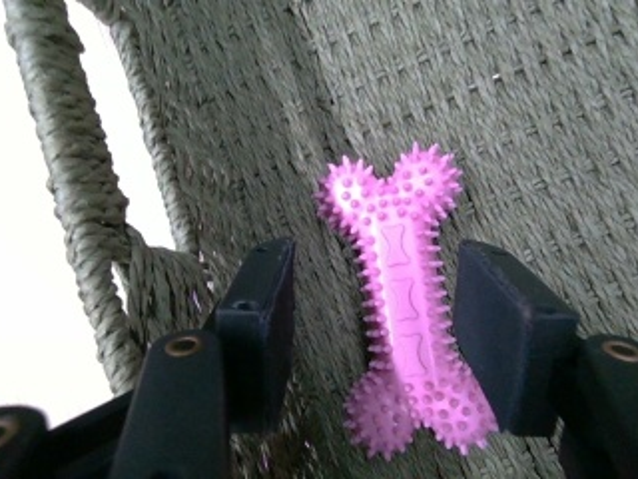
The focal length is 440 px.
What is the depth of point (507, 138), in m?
0.188
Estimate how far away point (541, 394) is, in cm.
7.2
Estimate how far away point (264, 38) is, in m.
0.209
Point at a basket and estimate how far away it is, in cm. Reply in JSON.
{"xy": [583, 98], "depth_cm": 18.4}
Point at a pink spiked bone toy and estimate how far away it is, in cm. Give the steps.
Pixel: (415, 392)
Edge pixels: (385, 179), (421, 426)
Size in the image = √((421 − 385)² + (426 − 179)²) = 250 px
True size ≈ 9.4 cm
Distance from the camera = focal length × true size / size in the image = 440 × 9.4 / 250 = 16.5 cm
